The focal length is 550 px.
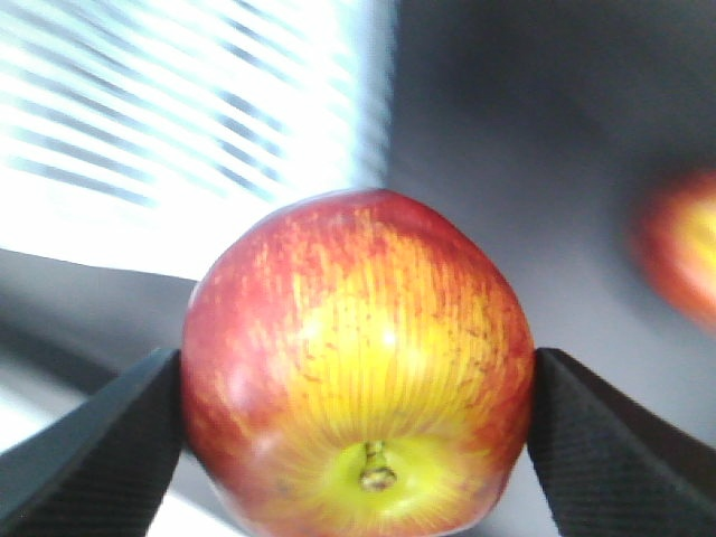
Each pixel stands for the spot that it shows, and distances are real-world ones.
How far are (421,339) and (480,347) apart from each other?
0.012m

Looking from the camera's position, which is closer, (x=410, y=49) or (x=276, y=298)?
(x=276, y=298)

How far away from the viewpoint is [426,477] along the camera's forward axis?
0.108m

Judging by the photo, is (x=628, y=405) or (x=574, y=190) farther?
(x=574, y=190)

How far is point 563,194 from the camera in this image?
36.1 centimetres

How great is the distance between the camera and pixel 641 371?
1.175 ft

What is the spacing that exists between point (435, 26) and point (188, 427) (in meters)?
0.322

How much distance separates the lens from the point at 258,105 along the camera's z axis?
359 millimetres

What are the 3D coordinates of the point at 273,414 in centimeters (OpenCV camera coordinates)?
(-1.4, 2.7, 9.6)

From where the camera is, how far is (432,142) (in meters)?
0.366

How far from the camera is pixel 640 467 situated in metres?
0.079

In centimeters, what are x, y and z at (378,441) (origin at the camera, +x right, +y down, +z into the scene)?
(0.4, 3.3, 10.2)

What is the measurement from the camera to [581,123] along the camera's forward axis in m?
0.358

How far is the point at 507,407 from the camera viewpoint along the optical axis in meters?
0.106

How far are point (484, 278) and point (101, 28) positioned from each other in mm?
346

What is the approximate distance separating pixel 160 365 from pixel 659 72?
14.07 inches

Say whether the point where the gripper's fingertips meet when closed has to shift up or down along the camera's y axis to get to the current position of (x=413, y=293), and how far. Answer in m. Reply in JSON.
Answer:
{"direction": "up", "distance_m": 0.023}

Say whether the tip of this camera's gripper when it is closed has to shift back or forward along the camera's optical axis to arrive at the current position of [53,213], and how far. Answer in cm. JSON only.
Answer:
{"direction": "forward", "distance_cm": 19.5}

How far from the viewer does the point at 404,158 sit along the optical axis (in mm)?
365

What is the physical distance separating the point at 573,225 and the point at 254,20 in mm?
242

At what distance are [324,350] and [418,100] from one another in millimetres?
299

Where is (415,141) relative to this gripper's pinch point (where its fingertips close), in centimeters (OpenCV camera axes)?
(3.9, -10.5, 24.5)

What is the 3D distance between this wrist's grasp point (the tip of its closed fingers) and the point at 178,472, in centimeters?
29.4

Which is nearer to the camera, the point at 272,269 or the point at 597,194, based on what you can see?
the point at 272,269

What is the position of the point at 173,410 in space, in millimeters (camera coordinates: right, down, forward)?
(-36, 30, 111)
